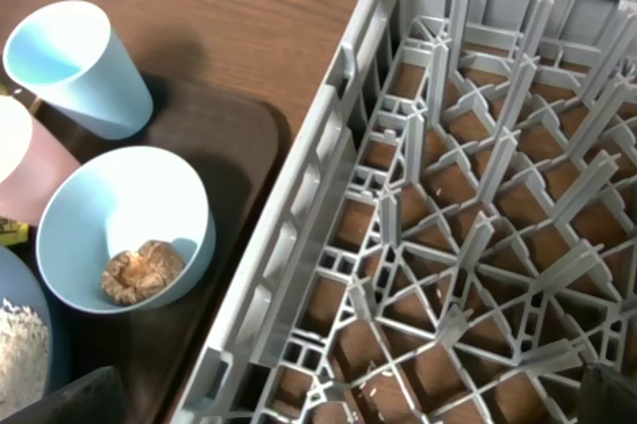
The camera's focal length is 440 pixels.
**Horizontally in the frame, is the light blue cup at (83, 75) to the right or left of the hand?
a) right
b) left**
b

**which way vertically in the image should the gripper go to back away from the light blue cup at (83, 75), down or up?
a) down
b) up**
a

